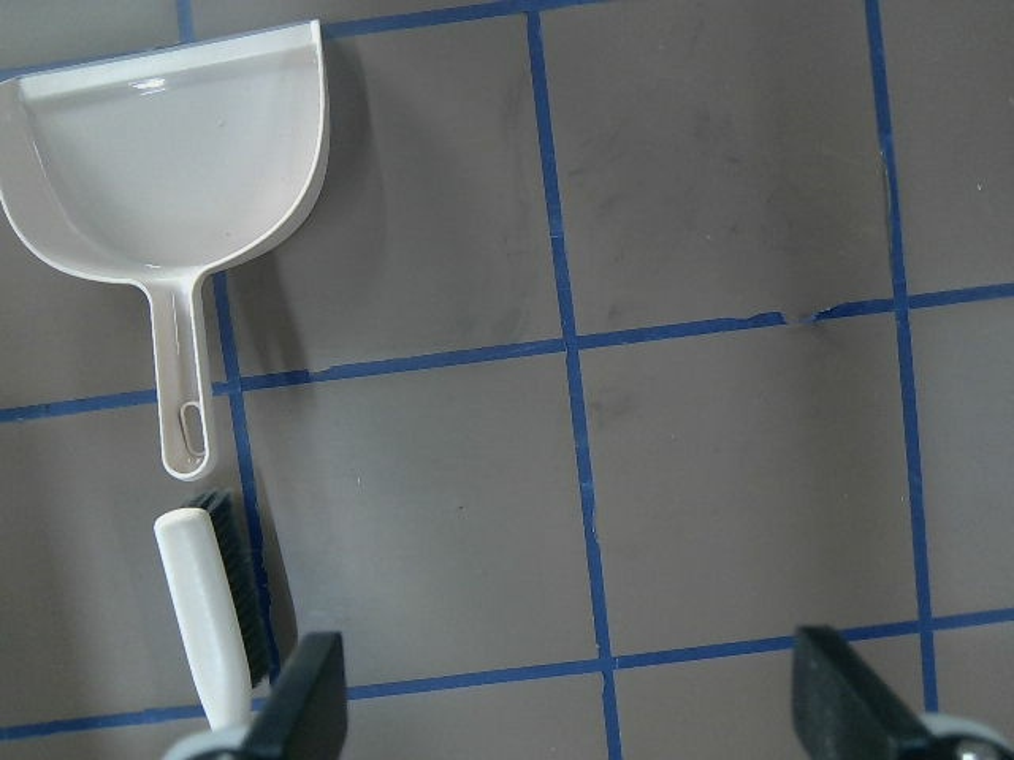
(1) Image-space vertical direction needed to move the dustpan handle at (178,315) onto the white brush handle at (184,534): up or down?
[a] down [b] up
Solution: a
(2) Is the white brush handle at (184,534) narrow enough for the jaws at an opening of 7 cm?
[a] Yes [b] No
Solution: a
(3) which direction does the white brush handle at (184,534) have to move sideways to be centered in the pic?
[a] right [b] left
Solution: a
